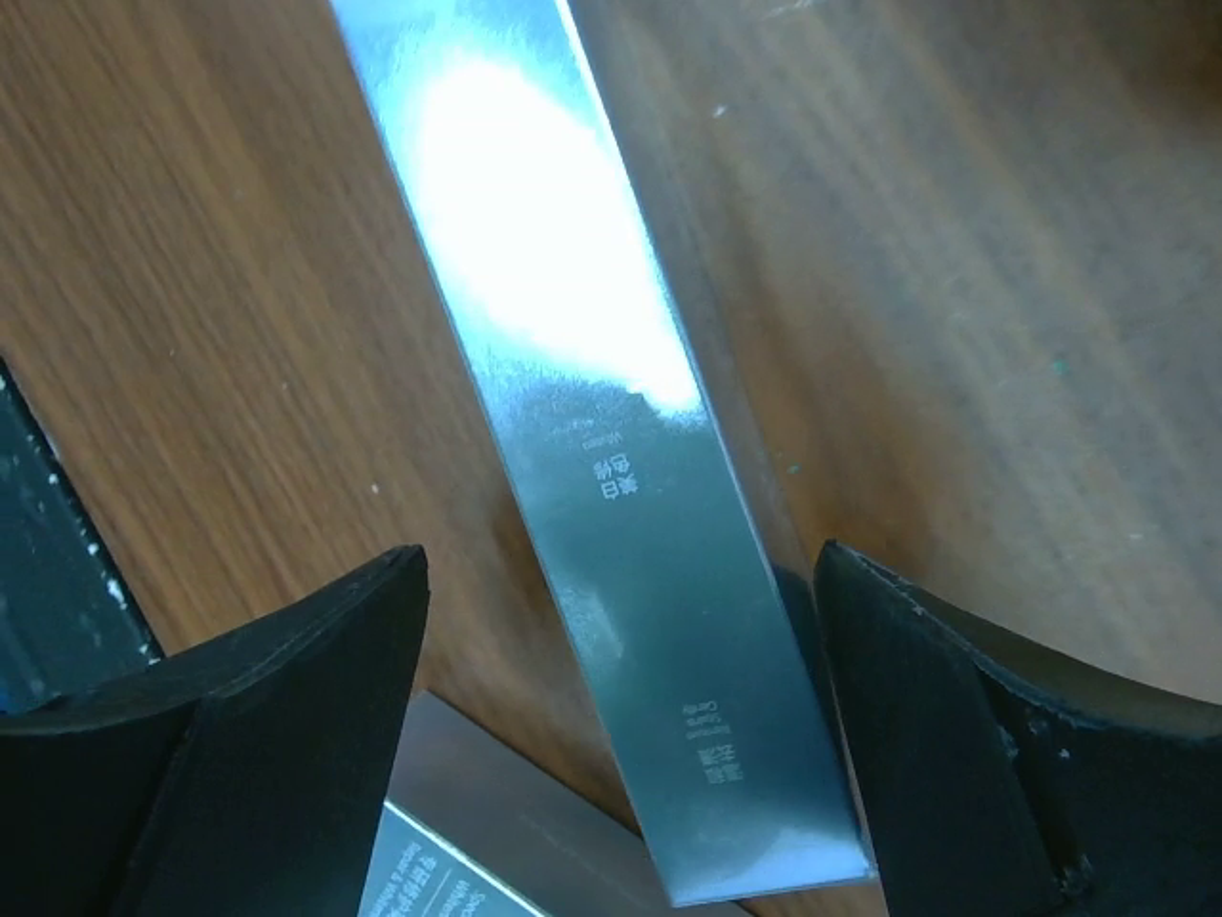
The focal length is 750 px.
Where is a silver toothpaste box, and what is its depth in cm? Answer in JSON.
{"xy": [482, 94], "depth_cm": 11.6}
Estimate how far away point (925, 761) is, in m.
0.09
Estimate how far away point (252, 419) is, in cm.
19.0
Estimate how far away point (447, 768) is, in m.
0.17
